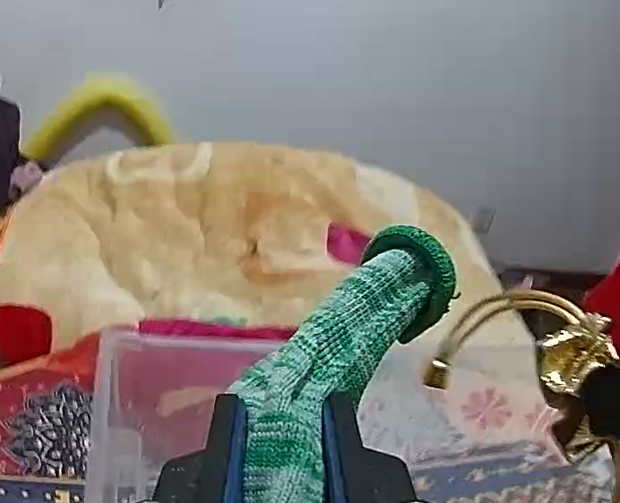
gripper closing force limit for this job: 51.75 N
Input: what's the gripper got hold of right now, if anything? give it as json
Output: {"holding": "green and white knitted sock"}
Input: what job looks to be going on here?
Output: moving a sock into or out of a bin
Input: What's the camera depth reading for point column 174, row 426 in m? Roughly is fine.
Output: roughly 0.24 m
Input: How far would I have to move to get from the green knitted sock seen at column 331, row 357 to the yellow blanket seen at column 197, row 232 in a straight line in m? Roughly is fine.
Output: roughly 0.60 m
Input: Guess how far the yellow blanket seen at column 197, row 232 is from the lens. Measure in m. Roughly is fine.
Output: roughly 0.70 m
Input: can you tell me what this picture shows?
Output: a gripper holds a green and white knitted sock over a clear plastic bin, with a shiny gold pouch off to the right and a tan fuzzy blanket behind.
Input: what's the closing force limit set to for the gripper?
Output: the closing force limit is 51.75 N.
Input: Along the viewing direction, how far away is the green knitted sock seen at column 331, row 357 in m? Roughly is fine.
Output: roughly 0.13 m
